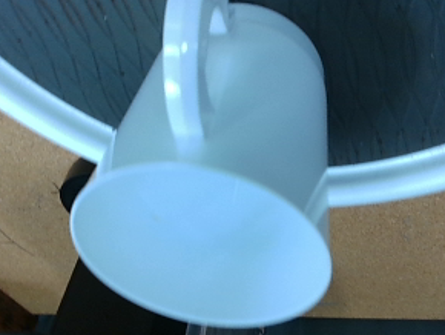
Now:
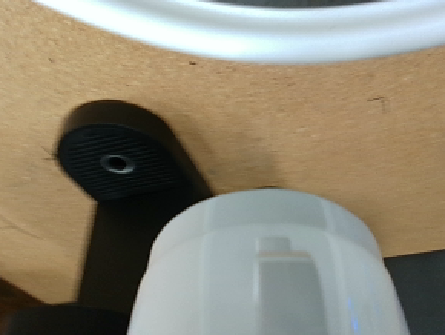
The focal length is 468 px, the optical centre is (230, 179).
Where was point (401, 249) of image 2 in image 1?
[361, 312]
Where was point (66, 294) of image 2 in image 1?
[51, 307]
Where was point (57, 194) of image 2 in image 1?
[58, 221]
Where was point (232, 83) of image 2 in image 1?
hidden
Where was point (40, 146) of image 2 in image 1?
[51, 182]
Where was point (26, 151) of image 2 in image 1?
[37, 183]
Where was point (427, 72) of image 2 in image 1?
hidden
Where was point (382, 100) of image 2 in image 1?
hidden
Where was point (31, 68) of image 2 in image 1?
hidden
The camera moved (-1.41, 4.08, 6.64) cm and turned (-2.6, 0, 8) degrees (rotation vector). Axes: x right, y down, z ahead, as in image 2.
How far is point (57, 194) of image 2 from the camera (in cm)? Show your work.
Match in image 1: (58, 221)
Lens distortion: small
Corrected for the turn = (58, 221) rotated by (2.6, 0, -8) degrees = (65, 223)
Parallax in y = 223 - 194 = 29 px
Pixels from centre = 223 - 179 = 44 px
Depth = (focal length · move down - pixels from centre · move ahead) / parallax = (468 · 4.08 - 44 · 6.64) / 29 = (1909.44 - 292.16) / 29 = 1617.28 / 29 = 55.8 cm
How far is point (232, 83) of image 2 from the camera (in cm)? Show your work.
Match in image 1: hidden, so can't triangulate
Estimated depth ≈ 41.5 cm
